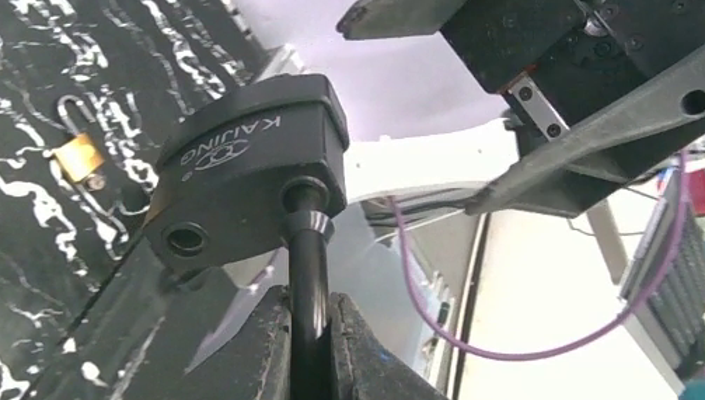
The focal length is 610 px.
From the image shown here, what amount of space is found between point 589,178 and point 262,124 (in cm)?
14.5

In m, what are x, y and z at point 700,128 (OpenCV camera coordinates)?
(0.122, -0.025, 0.219)

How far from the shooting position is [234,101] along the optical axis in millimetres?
176

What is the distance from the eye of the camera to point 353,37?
21.3 centimetres

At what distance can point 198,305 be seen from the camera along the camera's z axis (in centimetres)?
61.1

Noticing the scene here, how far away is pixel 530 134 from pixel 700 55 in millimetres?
68

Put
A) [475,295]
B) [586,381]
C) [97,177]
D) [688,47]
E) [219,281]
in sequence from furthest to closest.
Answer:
[475,295] → [586,381] → [219,281] → [97,177] → [688,47]

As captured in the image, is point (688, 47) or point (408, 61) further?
point (408, 61)

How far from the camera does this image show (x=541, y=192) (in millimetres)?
233

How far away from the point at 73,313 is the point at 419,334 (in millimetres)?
641

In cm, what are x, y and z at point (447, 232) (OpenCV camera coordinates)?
(47.6, 16.5, 308.3)

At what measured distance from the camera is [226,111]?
0.175m

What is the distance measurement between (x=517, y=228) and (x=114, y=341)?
3122 millimetres

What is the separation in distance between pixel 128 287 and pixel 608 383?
7.970ft

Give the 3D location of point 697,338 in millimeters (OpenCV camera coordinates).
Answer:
(538, 217, 960)

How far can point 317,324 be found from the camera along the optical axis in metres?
0.123

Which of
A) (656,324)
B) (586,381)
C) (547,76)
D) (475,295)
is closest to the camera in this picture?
(547,76)

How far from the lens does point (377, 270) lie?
939 mm

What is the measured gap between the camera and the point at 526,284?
10.232 ft

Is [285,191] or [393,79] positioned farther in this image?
[393,79]

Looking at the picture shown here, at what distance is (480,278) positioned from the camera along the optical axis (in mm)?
3284

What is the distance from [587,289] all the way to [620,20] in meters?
2.915

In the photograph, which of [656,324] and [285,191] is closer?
[285,191]
